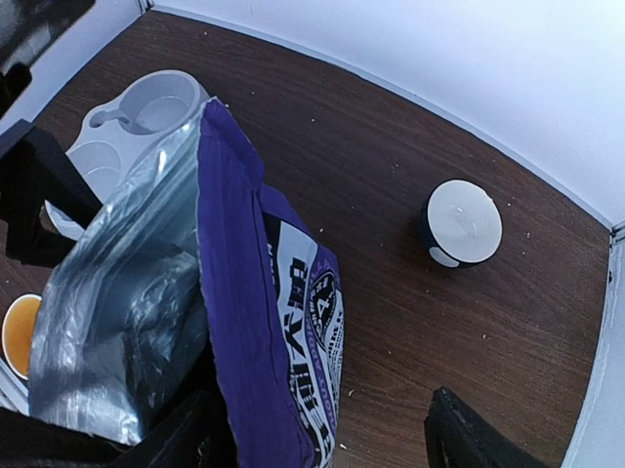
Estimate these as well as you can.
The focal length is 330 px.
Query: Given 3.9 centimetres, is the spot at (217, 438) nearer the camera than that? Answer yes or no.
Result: no
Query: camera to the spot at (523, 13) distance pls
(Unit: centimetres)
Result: The spot at (523, 13) sits about 31.9 centimetres away.
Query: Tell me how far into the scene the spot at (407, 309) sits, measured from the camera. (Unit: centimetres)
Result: The camera is 40.2 centimetres from the spot at (407, 309).
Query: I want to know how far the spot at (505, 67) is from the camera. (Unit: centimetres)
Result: About 40.6 centimetres.
